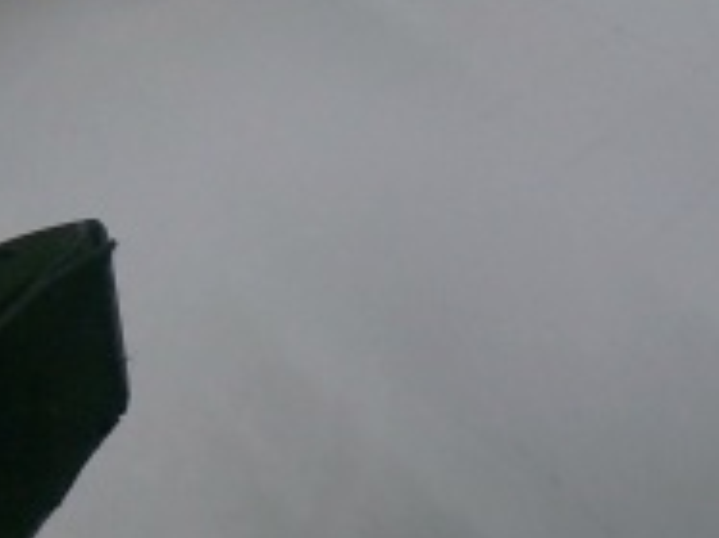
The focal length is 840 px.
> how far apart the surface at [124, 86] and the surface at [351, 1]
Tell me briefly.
Straight line: 3.1 inches.
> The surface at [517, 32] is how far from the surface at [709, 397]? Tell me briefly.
The distance is about 5.4 inches.
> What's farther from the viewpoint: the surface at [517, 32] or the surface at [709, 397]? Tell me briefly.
The surface at [517, 32], it's more distant.
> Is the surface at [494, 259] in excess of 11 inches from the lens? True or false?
False
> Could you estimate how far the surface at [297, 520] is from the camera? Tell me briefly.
About 6.3 inches.
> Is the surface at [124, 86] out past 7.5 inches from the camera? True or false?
True
